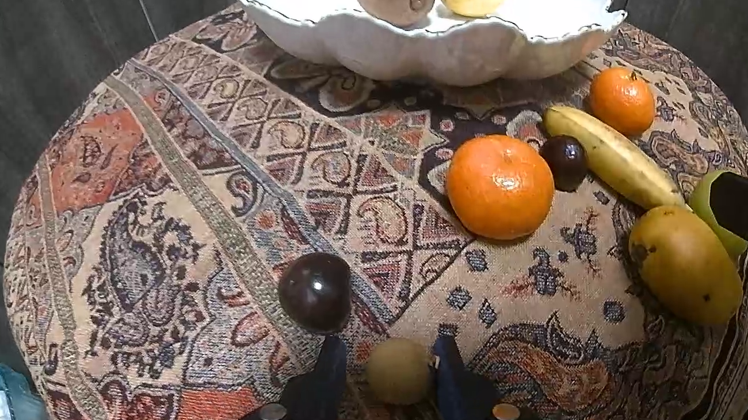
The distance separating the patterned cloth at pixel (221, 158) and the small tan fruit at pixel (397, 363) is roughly 5.9 inches.
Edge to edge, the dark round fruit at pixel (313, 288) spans 1.0 inches.
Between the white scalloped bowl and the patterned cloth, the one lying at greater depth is the white scalloped bowl.
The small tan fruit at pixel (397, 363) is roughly 0.8 inches across.
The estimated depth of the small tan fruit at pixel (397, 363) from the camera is 4.3 inches.
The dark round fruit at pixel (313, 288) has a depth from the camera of 4.7 inches.
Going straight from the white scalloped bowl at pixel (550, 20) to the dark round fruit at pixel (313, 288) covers 11.3 inches.
